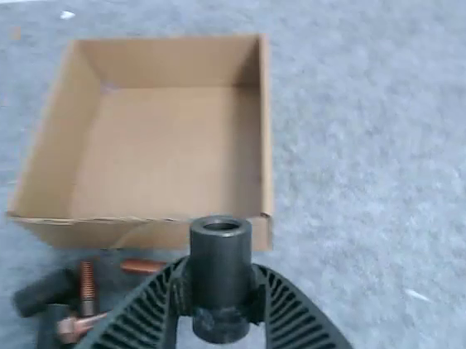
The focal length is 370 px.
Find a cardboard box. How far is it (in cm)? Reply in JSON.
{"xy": [154, 134], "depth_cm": 30.7}
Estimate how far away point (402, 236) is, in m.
0.252
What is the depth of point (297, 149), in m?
0.292
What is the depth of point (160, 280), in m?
0.115
